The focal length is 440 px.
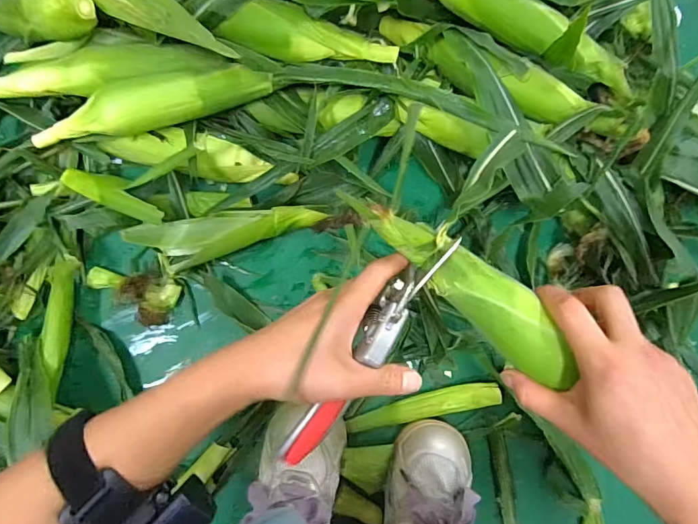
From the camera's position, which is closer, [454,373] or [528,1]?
[528,1]

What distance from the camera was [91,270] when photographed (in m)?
0.54

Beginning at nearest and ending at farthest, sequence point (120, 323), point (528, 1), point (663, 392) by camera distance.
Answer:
point (663, 392) < point (528, 1) < point (120, 323)

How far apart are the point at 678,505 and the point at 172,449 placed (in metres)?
0.29

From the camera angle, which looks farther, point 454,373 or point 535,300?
point 454,373

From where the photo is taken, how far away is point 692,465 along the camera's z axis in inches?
9.90

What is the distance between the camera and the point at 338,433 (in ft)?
1.67

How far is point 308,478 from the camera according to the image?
18.29 inches

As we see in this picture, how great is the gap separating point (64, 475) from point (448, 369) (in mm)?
409

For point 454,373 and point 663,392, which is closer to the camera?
point 663,392

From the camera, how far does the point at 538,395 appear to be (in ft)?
1.01

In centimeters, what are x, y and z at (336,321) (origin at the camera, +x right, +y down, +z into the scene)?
(-0.8, 4.0, 29.8)

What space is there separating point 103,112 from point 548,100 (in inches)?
18.95

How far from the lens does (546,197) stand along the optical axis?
46.7cm

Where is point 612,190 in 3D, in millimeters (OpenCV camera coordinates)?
(281, -77, 467)

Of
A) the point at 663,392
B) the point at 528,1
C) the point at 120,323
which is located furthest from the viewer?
the point at 120,323

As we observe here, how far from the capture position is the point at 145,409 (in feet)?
0.89

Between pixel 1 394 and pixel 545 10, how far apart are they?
2.345 feet

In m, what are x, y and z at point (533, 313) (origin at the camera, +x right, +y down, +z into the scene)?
(0.127, 0.035, 0.305)

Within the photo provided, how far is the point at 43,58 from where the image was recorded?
0.49m

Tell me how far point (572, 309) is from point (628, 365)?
0.04 metres

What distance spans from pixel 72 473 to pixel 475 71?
0.48 m

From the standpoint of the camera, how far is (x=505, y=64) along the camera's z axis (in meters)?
0.47
